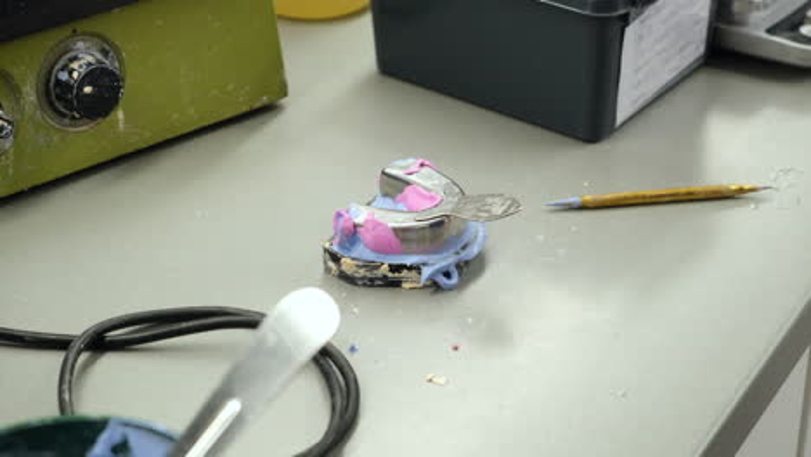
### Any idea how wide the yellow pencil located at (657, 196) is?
0.3 inches

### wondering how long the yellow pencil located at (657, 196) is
5.6 inches

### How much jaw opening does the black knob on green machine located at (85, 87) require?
1.8 inches

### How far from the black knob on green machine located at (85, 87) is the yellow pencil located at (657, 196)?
14.8 inches

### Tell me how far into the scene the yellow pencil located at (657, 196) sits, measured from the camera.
37.1 inches

